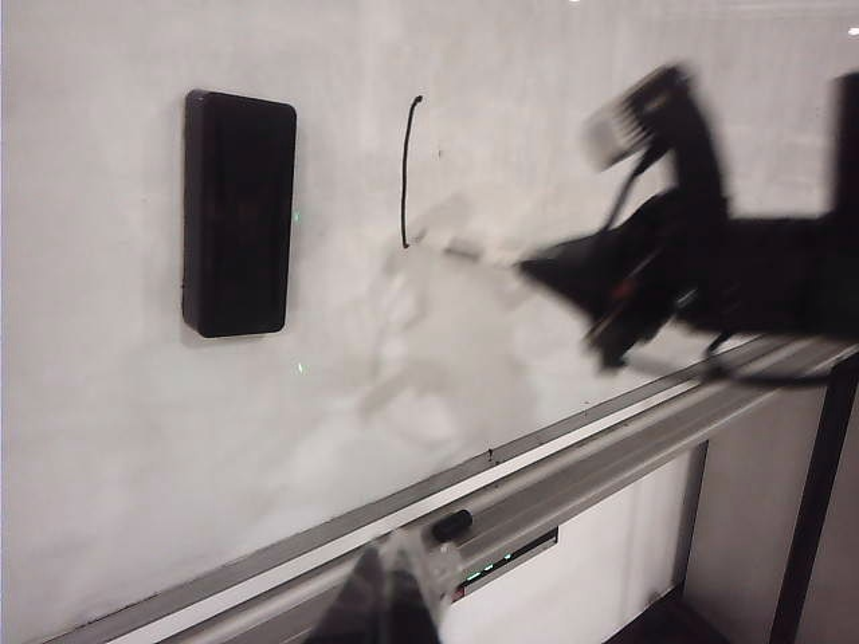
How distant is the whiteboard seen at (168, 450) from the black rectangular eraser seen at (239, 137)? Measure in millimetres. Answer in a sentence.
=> Between the black rectangular eraser seen at (239, 137) and the whiteboard seen at (168, 450), the distance is 185 mm.
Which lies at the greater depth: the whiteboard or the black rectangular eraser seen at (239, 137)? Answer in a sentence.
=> From the camera's viewpoint, the farther of the whiteboard and the black rectangular eraser seen at (239, 137) is the whiteboard.
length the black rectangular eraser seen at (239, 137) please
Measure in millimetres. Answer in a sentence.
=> The estimate for the length of the black rectangular eraser seen at (239, 137) is 124 mm.
